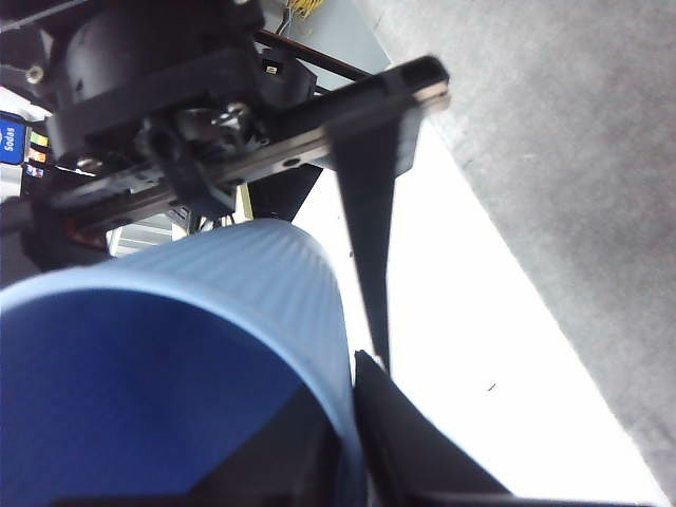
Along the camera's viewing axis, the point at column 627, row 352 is 22.2 cm out.
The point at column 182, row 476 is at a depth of 13.4 cm.
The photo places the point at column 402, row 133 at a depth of 14.0 cm.
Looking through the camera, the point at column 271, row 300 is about 8.5 cm away.
